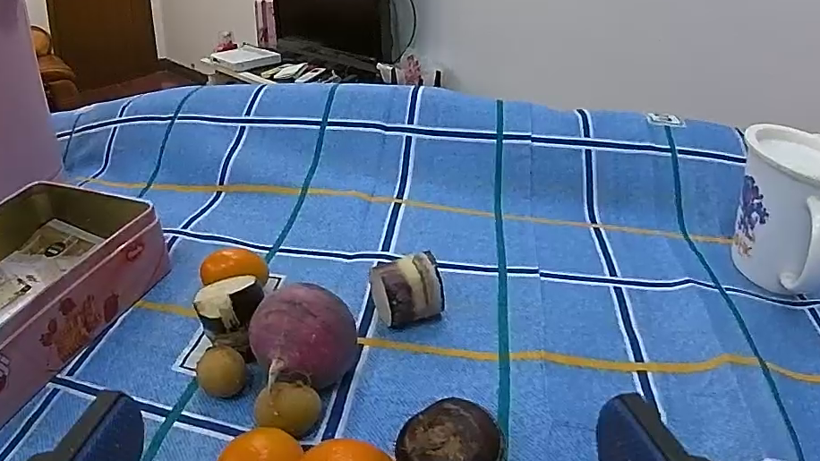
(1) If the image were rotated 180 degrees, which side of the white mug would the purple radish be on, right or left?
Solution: right
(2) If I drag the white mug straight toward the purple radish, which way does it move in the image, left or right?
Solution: left
